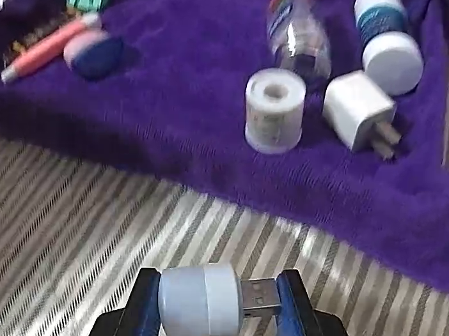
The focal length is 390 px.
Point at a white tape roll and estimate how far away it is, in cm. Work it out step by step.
Position in the image: (276, 95)
Edge pixels: (246, 111), (302, 111)
Size in pixels = 302 − 246 = 56 px
Physical size ≈ 2.7 cm
Depth = focal length × physical size / size in pixels = 390 × 2.7 / 56 = 18.8 cm
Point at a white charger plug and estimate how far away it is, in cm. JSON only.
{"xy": [358, 110], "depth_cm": 17.8}
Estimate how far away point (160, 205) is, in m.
0.194
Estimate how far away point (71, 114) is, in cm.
18.5
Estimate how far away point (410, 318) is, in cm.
14.9
